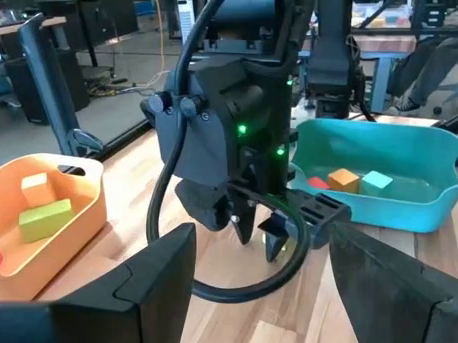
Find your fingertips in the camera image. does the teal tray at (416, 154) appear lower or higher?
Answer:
higher
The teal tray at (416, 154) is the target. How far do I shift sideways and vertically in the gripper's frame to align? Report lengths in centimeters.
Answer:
right 23.8 centimeters, down 6.1 centimeters
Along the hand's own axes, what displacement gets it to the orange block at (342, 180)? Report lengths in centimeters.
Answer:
right 12.8 centimeters, down 8.8 centimeters, forward 30.7 centimeters
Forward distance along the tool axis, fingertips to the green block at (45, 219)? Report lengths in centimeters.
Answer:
26.2 centimeters
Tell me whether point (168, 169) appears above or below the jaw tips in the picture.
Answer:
above
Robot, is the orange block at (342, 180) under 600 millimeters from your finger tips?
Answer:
yes
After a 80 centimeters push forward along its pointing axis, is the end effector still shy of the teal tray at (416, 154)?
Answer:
no
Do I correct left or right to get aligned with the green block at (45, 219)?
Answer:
left
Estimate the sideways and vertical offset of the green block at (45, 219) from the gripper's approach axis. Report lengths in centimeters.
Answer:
left 24.8 centimeters, down 12.4 centimeters
